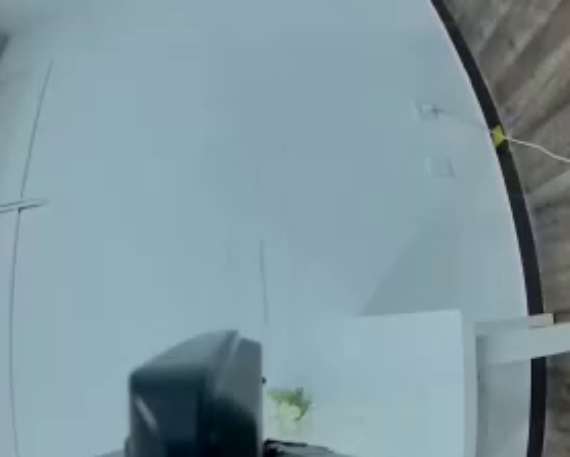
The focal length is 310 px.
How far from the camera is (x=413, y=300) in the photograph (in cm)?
106.3

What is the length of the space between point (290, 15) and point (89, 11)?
1.324m

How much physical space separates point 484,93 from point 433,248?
2.857 feet

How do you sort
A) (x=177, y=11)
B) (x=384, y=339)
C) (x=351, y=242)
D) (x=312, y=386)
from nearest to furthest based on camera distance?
(x=384, y=339) < (x=312, y=386) < (x=351, y=242) < (x=177, y=11)

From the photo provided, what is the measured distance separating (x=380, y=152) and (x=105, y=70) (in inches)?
56.04

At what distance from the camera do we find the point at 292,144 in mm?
1251

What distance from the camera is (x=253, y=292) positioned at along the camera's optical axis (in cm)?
106.4

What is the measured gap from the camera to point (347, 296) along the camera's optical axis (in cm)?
106.4

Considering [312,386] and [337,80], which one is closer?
[312,386]

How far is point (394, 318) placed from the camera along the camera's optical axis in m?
0.755

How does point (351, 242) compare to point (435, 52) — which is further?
point (435, 52)

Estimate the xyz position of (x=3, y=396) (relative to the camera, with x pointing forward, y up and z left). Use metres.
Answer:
(0.890, -0.708, 1.240)

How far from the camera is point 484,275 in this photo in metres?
1.095

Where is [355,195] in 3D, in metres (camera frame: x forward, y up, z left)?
(1.185, 0.126, -0.267)

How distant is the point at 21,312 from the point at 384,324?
143.8cm

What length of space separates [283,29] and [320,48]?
0.729ft

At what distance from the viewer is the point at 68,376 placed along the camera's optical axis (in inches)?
37.10

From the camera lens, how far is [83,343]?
988mm

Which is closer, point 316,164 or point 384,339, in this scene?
point 384,339

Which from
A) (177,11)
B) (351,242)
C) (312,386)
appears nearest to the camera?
(312,386)

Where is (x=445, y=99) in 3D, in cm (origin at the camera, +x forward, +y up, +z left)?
(134.6, 59.6, -73.2)

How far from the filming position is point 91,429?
0.879 meters

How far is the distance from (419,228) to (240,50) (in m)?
1.141
